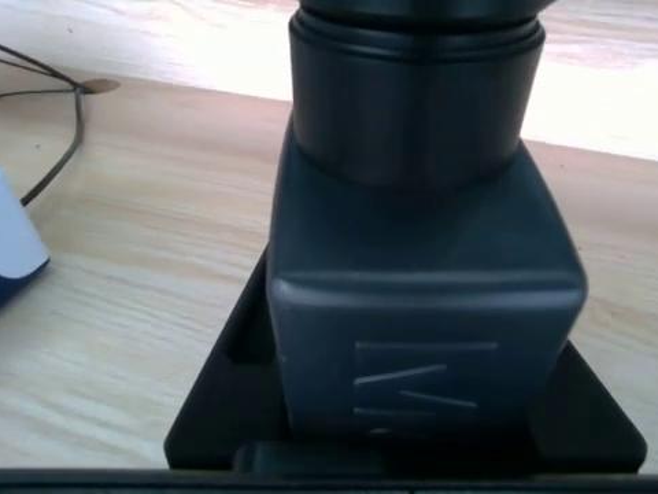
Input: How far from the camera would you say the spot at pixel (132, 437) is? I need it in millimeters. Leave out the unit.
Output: 195
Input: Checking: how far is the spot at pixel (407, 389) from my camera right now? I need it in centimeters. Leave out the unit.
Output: 6.2
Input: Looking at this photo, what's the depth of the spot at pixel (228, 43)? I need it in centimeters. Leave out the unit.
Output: 46.0
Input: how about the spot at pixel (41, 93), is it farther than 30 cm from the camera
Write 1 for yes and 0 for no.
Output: 1
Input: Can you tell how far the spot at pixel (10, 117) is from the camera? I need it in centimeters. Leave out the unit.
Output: 44.1
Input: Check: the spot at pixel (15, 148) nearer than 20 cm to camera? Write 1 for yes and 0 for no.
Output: 0
